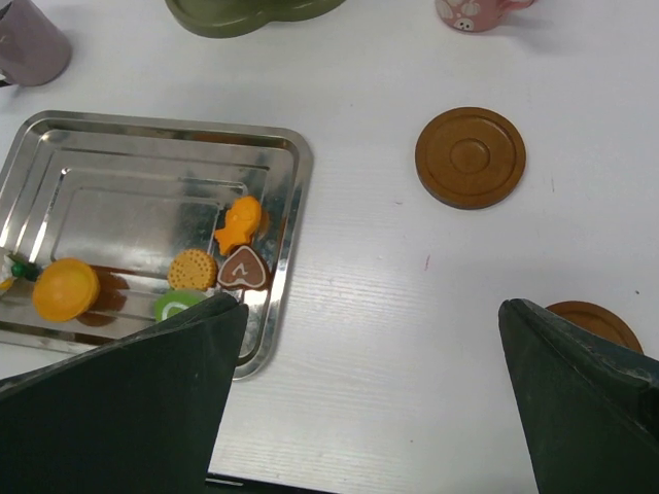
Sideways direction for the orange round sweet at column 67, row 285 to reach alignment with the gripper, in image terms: right.
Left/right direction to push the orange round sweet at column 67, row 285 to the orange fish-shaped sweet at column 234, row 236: right.
